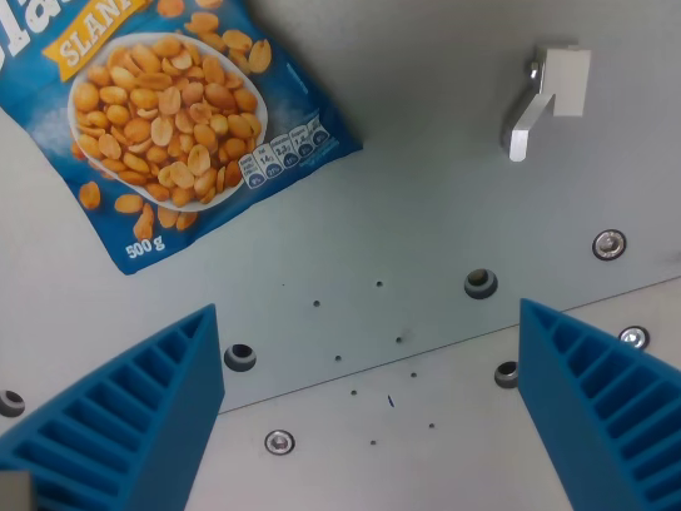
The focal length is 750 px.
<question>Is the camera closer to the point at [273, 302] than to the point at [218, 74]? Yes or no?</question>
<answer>No</answer>
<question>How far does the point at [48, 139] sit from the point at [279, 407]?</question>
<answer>7.5 inches</answer>
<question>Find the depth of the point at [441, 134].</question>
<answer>14.8 inches</answer>
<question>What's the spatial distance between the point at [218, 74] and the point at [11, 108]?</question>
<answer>3.8 inches</answer>
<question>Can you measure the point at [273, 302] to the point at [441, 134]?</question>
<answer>5.0 inches</answer>
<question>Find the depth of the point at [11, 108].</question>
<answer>13.8 inches</answer>
